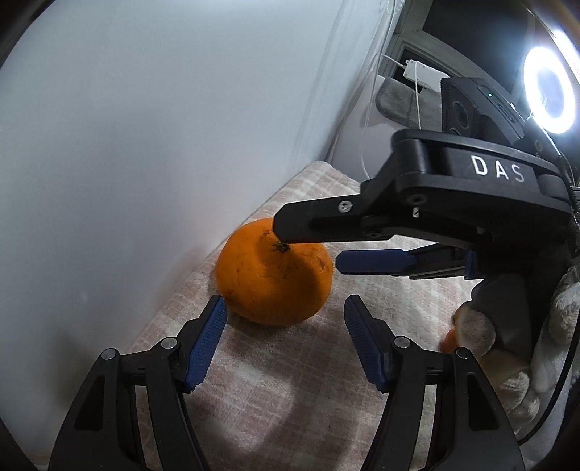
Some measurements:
The white power adapter seen at (424,77) is how far from the camera? Answer in inches.
=> Around 11.8in.
Less than 3.7in between the lens and the white wall seen at (163,127)?
=> Yes.
Find the distance between the spot at pixel (378,228) and the camera. Answer in inches.
=> Around 2.8in.
